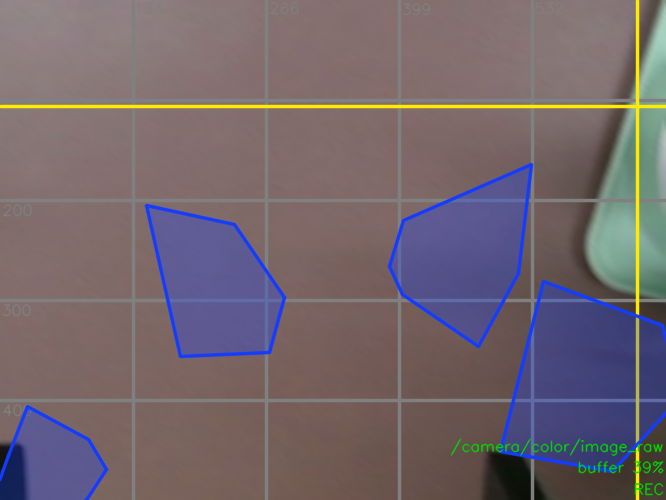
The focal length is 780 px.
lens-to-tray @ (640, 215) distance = 56cm.
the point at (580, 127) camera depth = 55cm.
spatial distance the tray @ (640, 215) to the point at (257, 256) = 27cm.
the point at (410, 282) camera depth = 57cm.
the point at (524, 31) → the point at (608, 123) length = 9cm.
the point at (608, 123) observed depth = 55cm.
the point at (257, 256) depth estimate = 56cm.
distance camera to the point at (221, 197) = 55cm.
